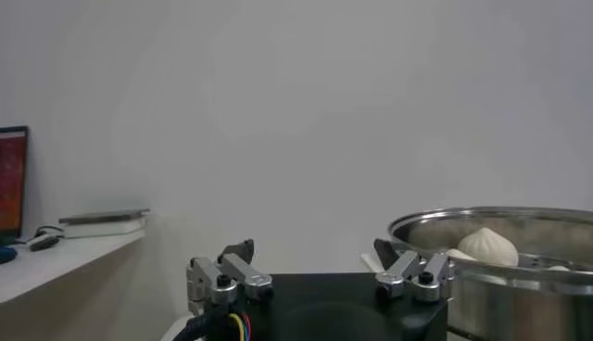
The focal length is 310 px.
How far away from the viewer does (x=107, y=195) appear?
662mm

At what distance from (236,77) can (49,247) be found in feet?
1.55

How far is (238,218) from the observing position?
666 millimetres

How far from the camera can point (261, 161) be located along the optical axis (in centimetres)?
66.1

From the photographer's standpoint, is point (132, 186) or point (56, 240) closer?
point (56, 240)

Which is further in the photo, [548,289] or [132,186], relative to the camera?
[132,186]

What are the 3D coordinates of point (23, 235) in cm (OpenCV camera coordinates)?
(-60.5, 13.7, 66.1)

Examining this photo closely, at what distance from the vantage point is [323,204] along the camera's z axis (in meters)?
0.66

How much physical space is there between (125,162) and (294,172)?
369mm

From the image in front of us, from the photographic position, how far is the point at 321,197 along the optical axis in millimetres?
664

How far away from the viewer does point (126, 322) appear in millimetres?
678

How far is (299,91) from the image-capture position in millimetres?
655

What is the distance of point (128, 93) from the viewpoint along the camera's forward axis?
0.66 meters

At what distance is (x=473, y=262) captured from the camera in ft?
0.85

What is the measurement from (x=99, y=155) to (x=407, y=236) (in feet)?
2.12

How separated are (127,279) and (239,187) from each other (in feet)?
1.07

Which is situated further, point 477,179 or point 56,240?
point 477,179

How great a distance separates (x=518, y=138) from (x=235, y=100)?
61.9 cm

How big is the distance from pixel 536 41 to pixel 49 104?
1.06 meters

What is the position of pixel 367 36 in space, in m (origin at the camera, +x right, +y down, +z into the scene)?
(0.146, -0.292, 0.649)

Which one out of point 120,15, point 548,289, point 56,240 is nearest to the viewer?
point 548,289

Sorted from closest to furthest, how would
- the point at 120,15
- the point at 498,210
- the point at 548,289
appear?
the point at 548,289 < the point at 498,210 < the point at 120,15

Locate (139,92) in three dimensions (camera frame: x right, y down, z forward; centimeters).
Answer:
(-34.6, -17.5, 65.5)
